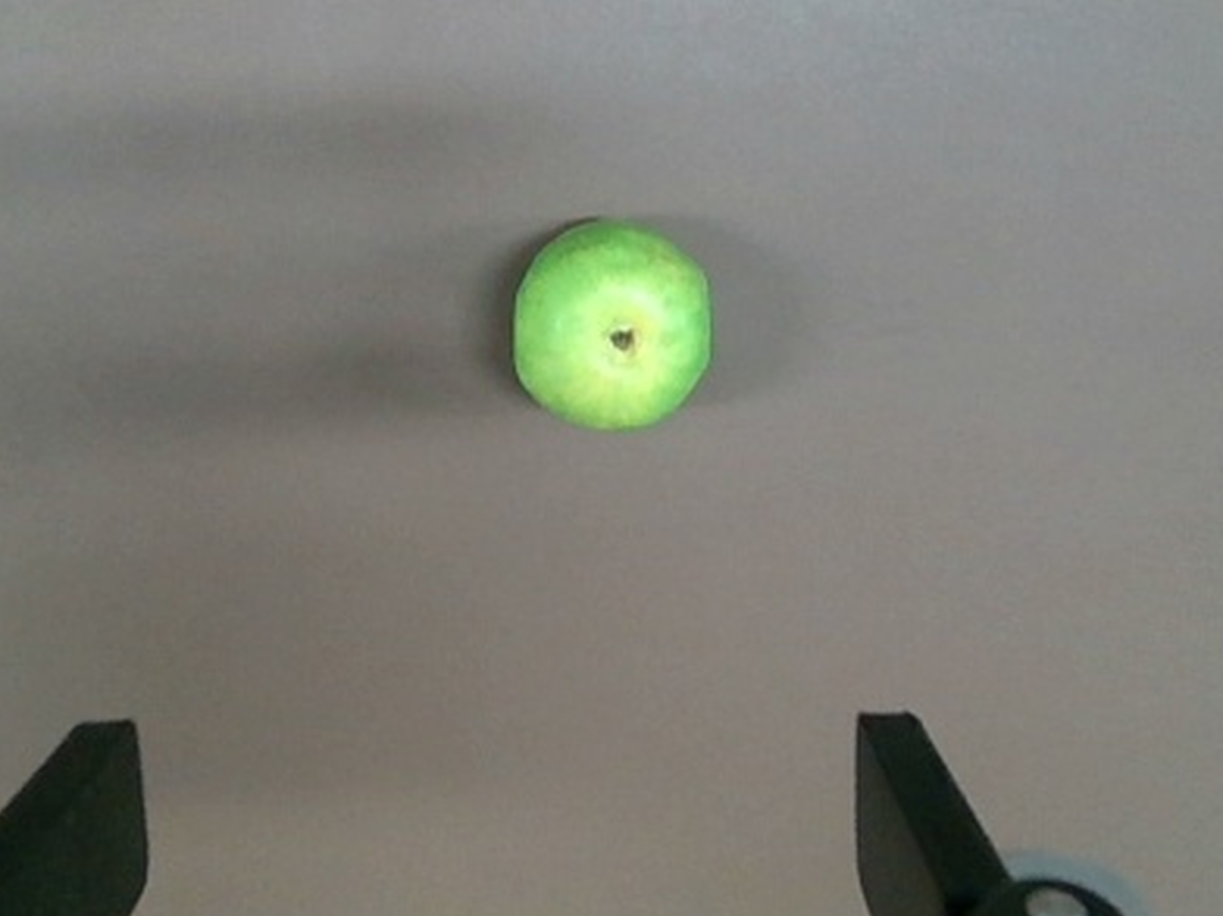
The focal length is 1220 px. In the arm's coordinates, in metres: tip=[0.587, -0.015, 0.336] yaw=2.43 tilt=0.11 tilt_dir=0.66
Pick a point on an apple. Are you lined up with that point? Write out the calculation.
Apple: pixel (611, 342)
Going straight down, the gripper lands at: (557, 295)
Gap right in the image ≈ 0.019 m
Gap up in the image ≈ -0.016 m
Image right, in the arm's axes = (cos(yaw), sin(yaw)) = (cos(2.43), sin(2.43)) = (-0.757, 0.653)
Image up, in the arm's axes = (-sin(yaw), cos(yaw)) = (-0.653, -0.757)
Move = gap right × image right + gap up × image up = 0.019 × (-0.757, 0.653) + (-0.016) × (-0.653, -0.757) = (-0.004, 0.025) m
Target = tip + move = (0.587, -0.015) + (-0.004, 0.025) = (0.583, 0.010) m
Distance to move = √((-0.004)² + 0.025²) = 0.025 m
Lined up (within 0.02 m)? 0.025 ≥ 0.02, so no
